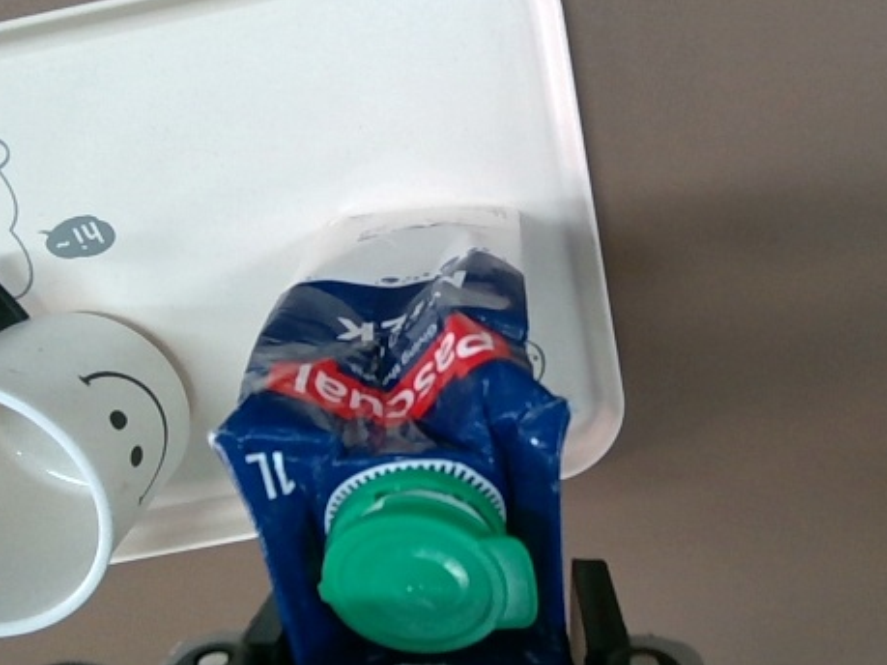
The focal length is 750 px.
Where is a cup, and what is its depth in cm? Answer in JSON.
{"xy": [14, 482], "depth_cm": 30.9}
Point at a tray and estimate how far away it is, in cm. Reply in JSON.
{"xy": [364, 76], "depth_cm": 28.0}
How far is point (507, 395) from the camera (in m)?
0.122
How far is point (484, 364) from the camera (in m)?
0.127
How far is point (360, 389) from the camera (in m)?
0.133
